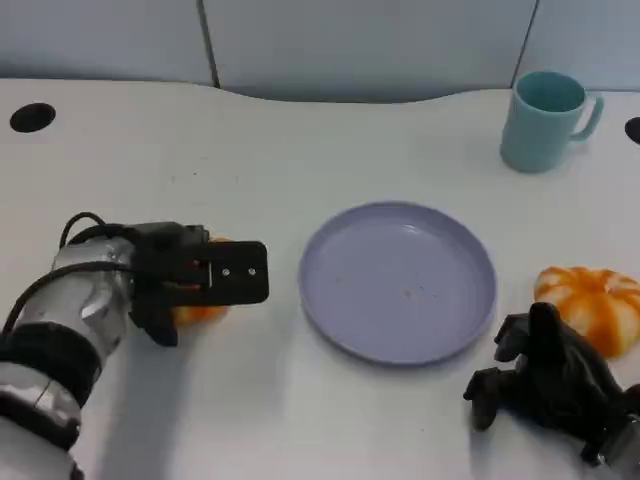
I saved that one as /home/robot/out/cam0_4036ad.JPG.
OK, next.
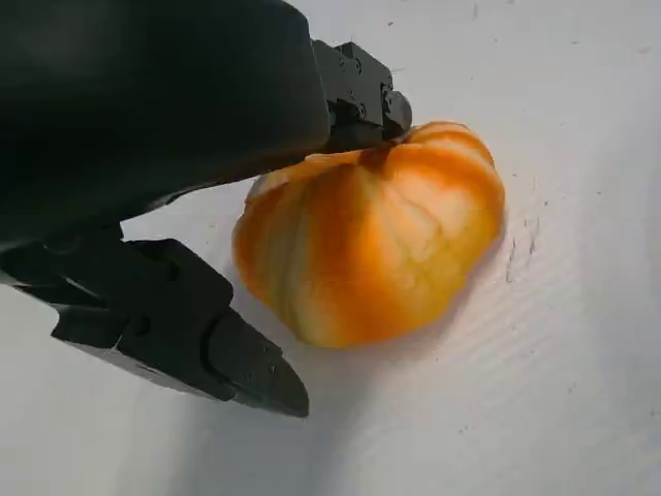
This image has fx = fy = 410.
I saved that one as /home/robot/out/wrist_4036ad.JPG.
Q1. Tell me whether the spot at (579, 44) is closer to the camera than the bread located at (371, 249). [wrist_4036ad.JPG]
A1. nope

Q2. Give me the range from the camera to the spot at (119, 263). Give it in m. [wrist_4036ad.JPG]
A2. 0.077

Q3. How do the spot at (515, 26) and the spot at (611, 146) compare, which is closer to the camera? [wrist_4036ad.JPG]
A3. spot at (611, 146)

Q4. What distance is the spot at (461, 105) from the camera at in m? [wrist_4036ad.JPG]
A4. 0.218

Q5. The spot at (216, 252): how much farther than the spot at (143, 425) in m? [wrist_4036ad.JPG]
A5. 0.044

